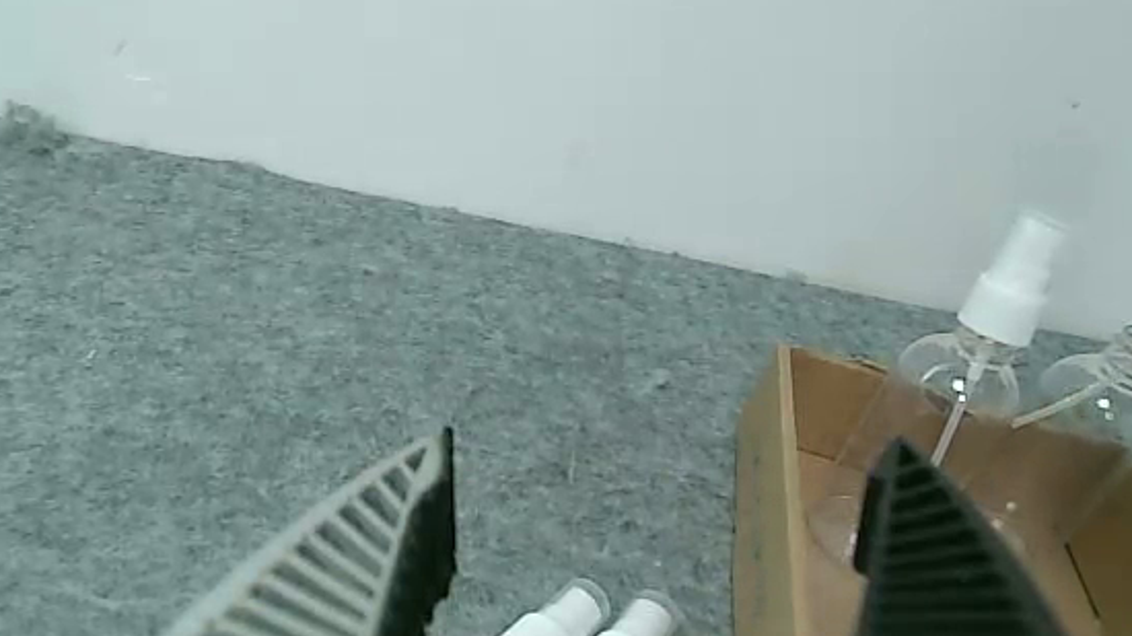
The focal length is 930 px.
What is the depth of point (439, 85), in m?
0.58
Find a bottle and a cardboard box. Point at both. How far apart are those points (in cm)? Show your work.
Bottle: at (947, 396), depth ≈ 38.9 cm
Cardboard box: at (1130, 591), depth ≈ 40.5 cm
Offset across the image ≈ 12.2 cm
Depth offset = 40.5 - 38.9 = 1.6 cm
Distance = sqrt(offset across the image^2 + depth offset^2) = sqrt(12.2^2 + 1.6^2) = 12.3 cm
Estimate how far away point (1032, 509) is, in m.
0.46
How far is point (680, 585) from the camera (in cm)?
40.1
